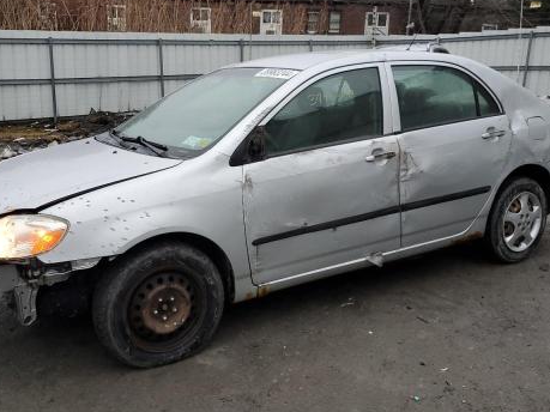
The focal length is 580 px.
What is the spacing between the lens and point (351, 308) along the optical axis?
3.82 meters

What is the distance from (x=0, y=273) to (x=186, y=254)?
89 centimetres

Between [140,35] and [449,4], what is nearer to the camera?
[140,35]

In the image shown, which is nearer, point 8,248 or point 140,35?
point 8,248

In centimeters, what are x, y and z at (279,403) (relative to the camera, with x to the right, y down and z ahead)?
(2, 96, 282)

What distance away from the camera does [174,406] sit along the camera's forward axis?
9.18ft

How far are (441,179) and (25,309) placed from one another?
2676 mm

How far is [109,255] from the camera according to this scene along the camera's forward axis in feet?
9.27

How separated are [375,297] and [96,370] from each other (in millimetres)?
1889

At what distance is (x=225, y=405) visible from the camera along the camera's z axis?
9.20 feet

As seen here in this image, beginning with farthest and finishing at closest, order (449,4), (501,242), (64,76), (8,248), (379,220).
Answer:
(449,4) → (64,76) → (501,242) → (379,220) → (8,248)

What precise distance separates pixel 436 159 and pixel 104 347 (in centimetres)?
239

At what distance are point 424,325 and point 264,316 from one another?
101cm

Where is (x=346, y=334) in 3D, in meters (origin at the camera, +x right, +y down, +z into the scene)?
(0.43, 0.77, 3.48)

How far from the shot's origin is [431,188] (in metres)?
3.88

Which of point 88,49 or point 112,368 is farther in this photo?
point 88,49

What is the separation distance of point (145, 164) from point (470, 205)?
2.33 m

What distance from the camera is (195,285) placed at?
3115 mm

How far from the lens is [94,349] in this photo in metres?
3.33

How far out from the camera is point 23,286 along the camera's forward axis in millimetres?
2764

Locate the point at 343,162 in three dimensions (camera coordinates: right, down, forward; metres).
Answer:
(0.41, -0.27, 3.49)

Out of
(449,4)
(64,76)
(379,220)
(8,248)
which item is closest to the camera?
(8,248)

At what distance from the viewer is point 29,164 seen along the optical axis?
3.49m
